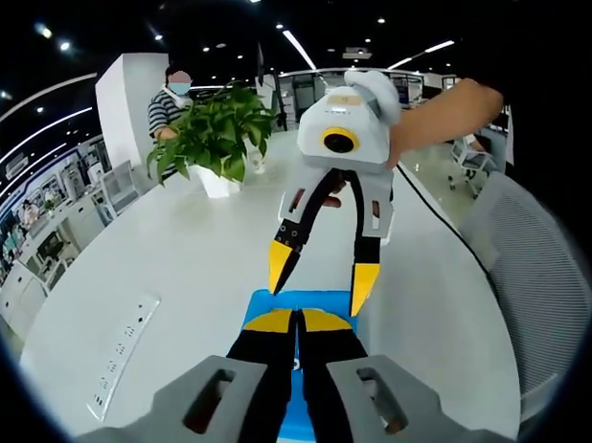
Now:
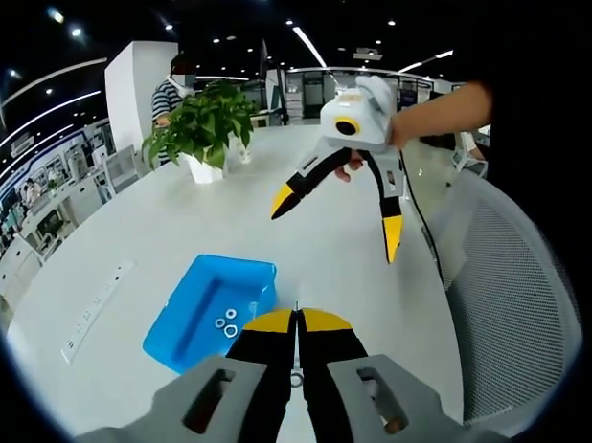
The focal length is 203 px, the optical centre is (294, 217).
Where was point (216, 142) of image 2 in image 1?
[233, 151]
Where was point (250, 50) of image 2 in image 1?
[240, 56]
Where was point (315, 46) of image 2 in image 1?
[305, 48]
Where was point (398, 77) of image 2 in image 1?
[388, 73]
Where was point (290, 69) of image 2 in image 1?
[280, 73]
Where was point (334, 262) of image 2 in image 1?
[393, 274]
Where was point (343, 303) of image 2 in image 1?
[413, 315]
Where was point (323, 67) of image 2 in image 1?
[313, 69]
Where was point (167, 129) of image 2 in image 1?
[173, 140]
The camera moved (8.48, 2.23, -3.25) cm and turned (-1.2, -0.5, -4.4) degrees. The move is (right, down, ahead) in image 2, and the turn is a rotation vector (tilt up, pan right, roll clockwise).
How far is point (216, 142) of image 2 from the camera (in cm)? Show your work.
Match in image 1: (233, 151)
Lens distortion: too large to triangulate
Depth by eye ≈ 53.1 cm
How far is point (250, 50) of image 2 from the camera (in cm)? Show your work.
Match in image 1: (240, 56)
Lens distortion: too large to triangulate
Depth by eye ≈ 357.6 cm
